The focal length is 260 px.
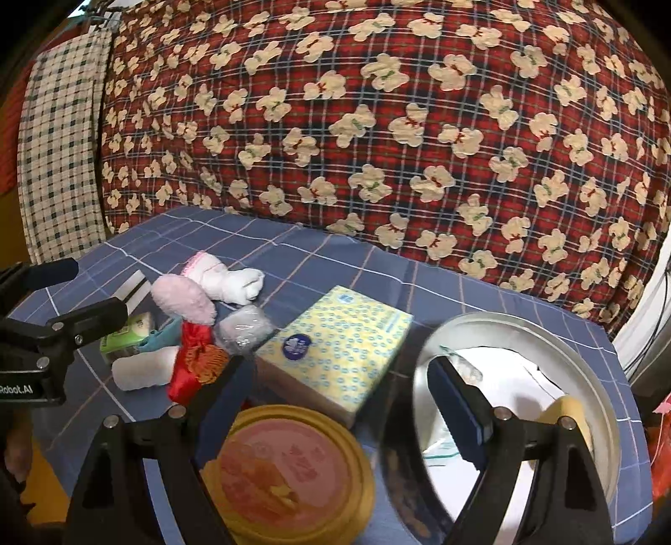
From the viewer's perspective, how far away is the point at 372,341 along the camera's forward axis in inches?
8.44

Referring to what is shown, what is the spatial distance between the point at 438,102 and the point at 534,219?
0.891ft

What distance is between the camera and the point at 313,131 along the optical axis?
39.2cm

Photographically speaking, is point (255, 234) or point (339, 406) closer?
point (339, 406)

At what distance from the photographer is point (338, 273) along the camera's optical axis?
0.41 m

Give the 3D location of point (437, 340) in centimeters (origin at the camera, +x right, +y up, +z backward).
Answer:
(9.1, -4.8, -22.3)

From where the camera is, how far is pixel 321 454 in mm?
132

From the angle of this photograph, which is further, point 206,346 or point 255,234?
point 255,234

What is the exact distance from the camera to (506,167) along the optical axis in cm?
33.6

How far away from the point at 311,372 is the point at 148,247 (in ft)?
1.42

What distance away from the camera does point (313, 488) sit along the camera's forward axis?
11.3 cm

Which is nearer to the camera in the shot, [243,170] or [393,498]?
[393,498]

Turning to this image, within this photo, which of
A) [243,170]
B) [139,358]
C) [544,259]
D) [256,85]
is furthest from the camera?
[243,170]

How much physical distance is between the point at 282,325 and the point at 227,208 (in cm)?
42.6

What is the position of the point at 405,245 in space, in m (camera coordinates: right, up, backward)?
(0.130, 0.085, -0.488)

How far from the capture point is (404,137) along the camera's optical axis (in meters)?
0.36

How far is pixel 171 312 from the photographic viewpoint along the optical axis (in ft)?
0.75

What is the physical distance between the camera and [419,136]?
1.161 feet

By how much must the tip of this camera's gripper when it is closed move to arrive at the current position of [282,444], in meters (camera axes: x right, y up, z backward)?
(-0.036, -0.058, -0.005)

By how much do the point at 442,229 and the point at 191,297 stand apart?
421 mm

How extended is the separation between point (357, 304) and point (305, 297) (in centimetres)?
10.9

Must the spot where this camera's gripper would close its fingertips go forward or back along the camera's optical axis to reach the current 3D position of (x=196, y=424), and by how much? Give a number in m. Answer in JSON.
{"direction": "back", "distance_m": 0.066}

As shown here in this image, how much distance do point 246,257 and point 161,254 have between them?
169 millimetres

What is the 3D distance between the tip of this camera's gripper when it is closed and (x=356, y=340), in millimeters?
86

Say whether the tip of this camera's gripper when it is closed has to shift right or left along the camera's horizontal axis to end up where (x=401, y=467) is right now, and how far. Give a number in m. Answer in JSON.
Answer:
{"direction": "right", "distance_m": 0.050}

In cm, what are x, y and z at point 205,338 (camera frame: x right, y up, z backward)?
(-13.1, -4.8, -22.5)

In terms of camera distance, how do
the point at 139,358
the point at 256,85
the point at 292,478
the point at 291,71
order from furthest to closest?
the point at 256,85 → the point at 291,71 → the point at 139,358 → the point at 292,478
